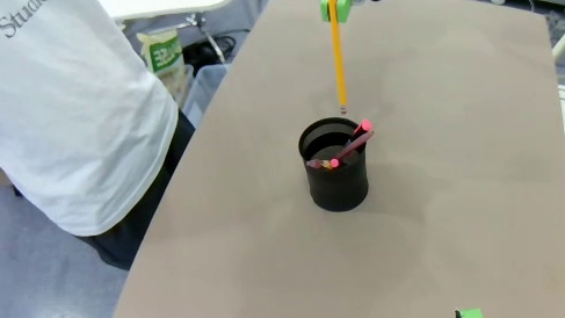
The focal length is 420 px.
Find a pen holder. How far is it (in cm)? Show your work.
Location: (338, 189)
Edge pixels: (324, 118), (348, 209)
Span in pixels = sqrt((348 - 324)^2 + (209 - 118)^2) = 94 px
True span ≈ 12.5 cm
Distance from the camera = focal length * true span / span in pixels = 420 * 12.5 / 94 = 55.9 cm
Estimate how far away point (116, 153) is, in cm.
66.8
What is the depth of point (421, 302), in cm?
50.2
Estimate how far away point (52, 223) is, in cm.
178.1
